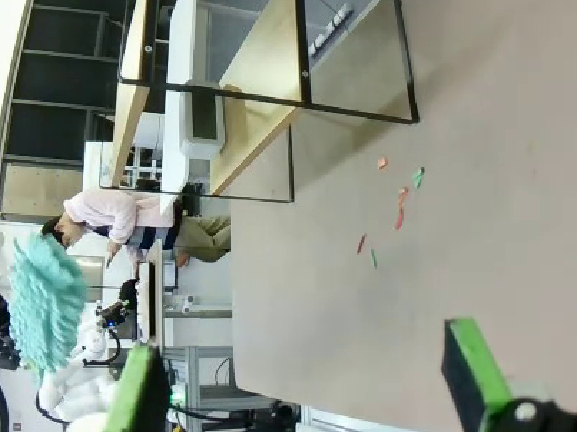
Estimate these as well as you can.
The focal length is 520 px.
As far as I can tell, the spot at 474,188 is 525 mm from the camera.
As far as I can tell, the spot at 557,50 is 412 mm from the camera.
As far as I can tell, the spot at 445,99 is 561 mm from the camera.
As far as I can tell, the spot at 507,318 is 482 mm from the camera.
As far as I can tell, the spot at 2,344 is 671 mm from the camera.
As far as I can tell, the spot at 519,70 is 460 mm from the camera.
